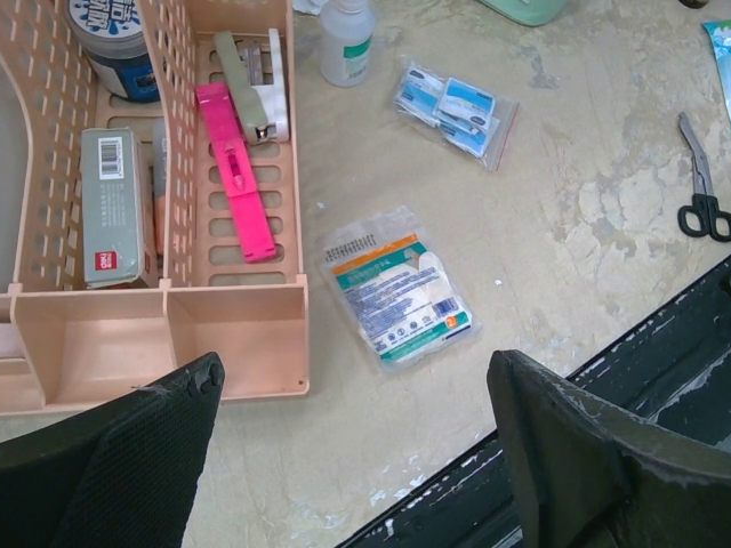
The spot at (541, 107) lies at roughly 482 mm from the camera.
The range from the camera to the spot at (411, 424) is 372 mm.
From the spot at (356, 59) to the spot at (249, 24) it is 96 mm.
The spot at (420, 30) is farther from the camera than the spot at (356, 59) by 67 mm.
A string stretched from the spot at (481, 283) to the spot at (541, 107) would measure 202 mm.
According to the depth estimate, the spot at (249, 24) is 426 mm from the camera.
